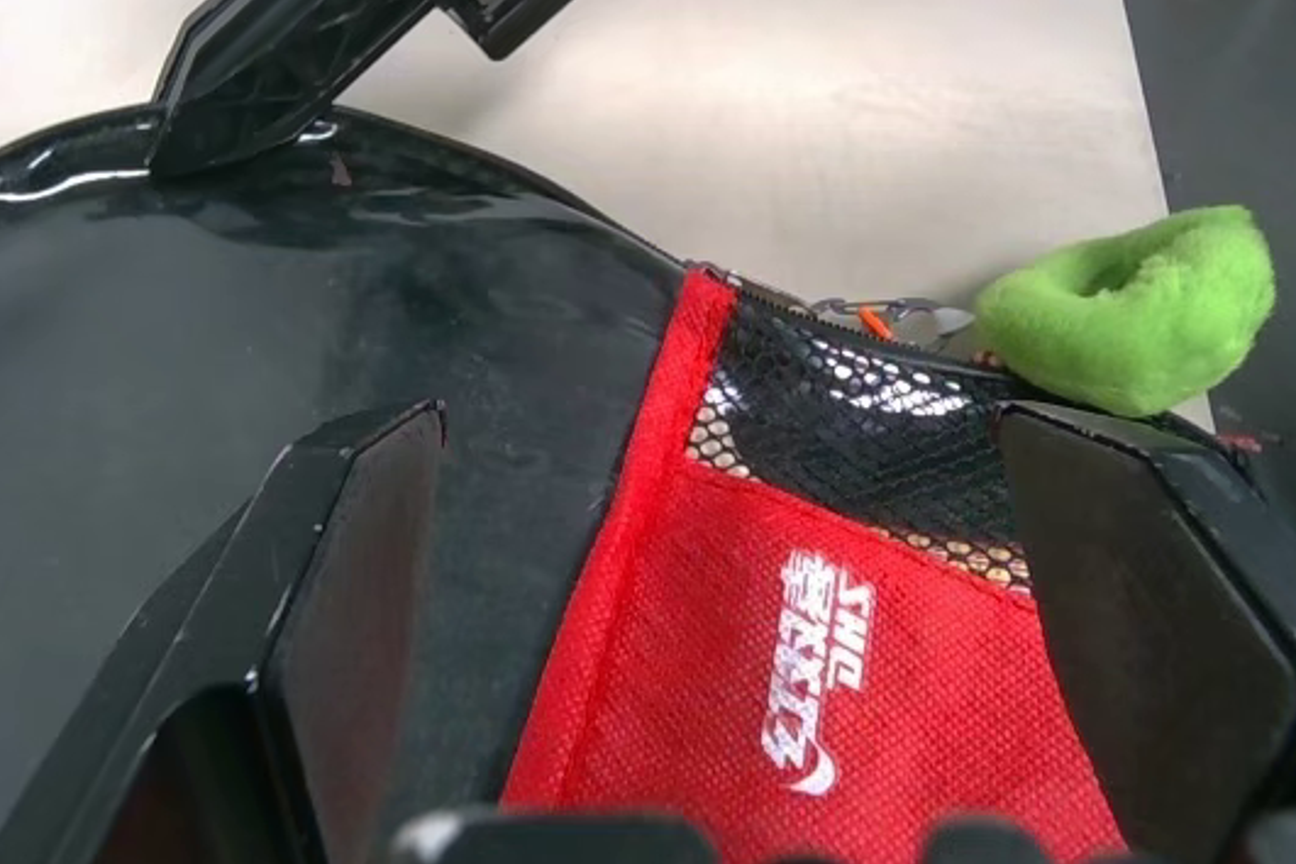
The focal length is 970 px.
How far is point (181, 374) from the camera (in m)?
0.19
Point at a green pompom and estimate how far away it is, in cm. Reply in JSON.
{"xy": [1128, 323], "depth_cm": 18.0}
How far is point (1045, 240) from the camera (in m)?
0.25
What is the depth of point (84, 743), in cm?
5.7
